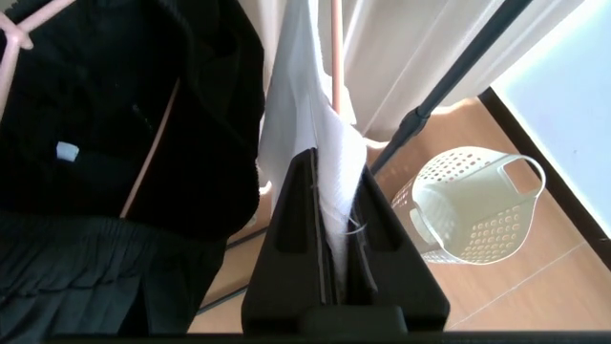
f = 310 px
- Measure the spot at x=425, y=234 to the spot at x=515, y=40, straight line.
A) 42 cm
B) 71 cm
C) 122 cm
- B)
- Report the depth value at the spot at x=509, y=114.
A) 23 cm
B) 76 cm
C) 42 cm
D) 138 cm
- D)
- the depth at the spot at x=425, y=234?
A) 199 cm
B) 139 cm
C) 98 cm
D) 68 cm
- C)
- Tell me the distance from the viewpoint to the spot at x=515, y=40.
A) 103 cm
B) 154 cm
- A)
